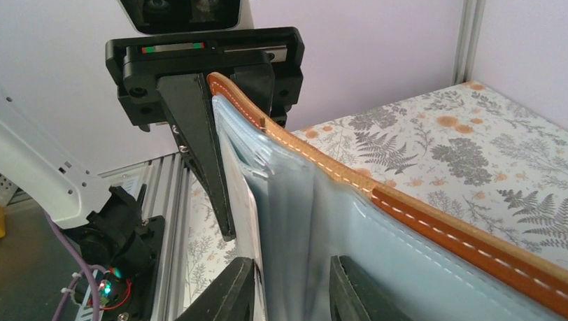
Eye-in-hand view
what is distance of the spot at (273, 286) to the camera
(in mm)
98 mm
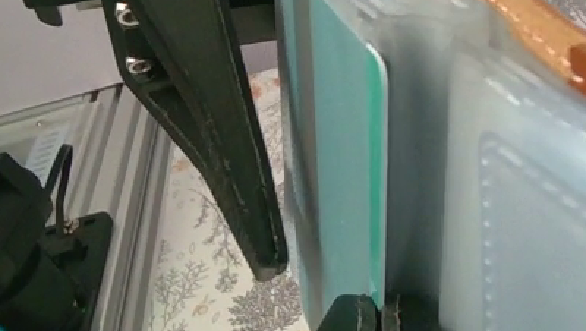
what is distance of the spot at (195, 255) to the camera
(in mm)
533 mm
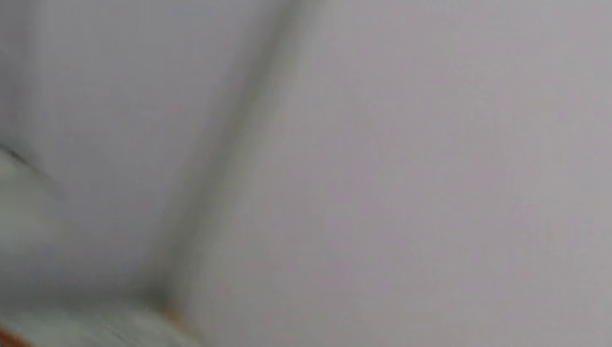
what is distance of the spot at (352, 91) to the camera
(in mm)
748 mm
